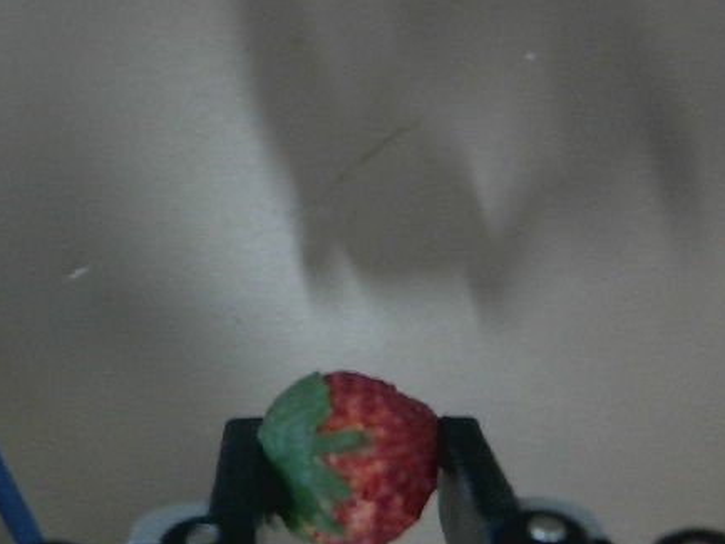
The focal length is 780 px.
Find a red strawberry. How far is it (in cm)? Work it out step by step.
Pixel: (350, 444)
Endpoints: (265, 416), (426, 502)
Apparent span = sqrt((426 - 265)**2 + (502 - 416)**2) = 183 px
Actual span ~ 3.2 cm
Distance from the camera = focal length * actual span / apparent span = 780 * 3.2 / 183 = 13.6 cm
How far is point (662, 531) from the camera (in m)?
0.188
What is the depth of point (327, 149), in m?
0.166
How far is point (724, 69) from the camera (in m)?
0.150
